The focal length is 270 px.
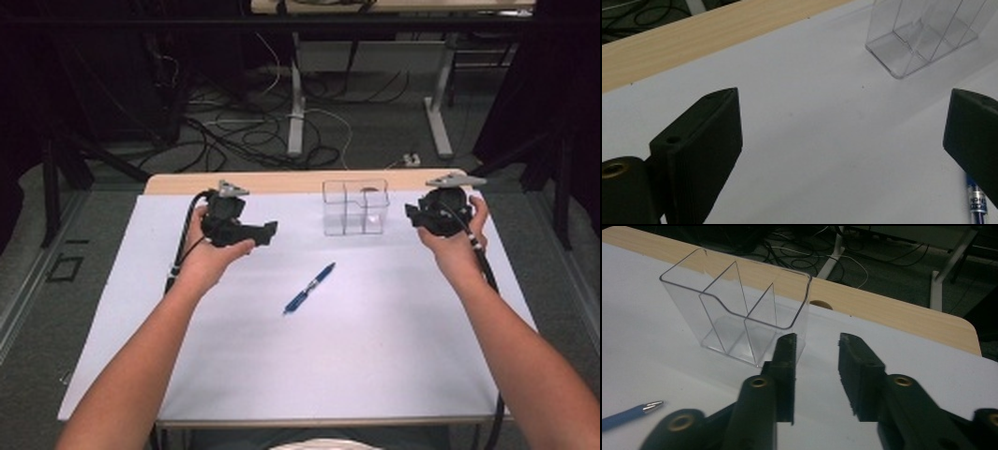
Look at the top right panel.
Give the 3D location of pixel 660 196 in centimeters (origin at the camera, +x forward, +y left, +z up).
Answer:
(7.1, 3.4, -2.1)

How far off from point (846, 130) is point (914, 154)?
0.062 meters

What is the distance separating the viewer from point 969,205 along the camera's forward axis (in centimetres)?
20.1

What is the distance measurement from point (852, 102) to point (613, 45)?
0.291m

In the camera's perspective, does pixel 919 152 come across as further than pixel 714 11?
No

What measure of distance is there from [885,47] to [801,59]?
0.289 feet

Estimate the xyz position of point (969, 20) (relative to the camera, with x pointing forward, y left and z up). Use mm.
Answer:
(245, -164, 88)

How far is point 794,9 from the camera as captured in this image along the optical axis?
1.198 ft

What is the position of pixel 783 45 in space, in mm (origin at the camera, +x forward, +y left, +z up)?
(301, 17, 73)

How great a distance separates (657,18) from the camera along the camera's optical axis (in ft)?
4.205

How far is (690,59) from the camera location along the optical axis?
324 millimetres

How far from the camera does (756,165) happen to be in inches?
9.09

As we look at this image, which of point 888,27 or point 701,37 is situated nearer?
point 888,27

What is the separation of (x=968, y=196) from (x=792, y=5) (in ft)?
0.995

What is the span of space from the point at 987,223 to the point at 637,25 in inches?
56.75

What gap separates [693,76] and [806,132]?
13.2 cm

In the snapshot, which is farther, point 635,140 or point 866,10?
point 866,10

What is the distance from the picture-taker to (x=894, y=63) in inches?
10.44

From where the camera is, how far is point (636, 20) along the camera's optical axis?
127.5cm

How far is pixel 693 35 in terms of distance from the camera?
1.131 ft

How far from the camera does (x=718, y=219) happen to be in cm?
21.0

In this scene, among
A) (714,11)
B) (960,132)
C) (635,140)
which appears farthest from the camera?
(714,11)

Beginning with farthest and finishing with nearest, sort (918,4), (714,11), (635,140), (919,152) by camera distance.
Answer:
(714,11), (635,140), (919,152), (918,4)
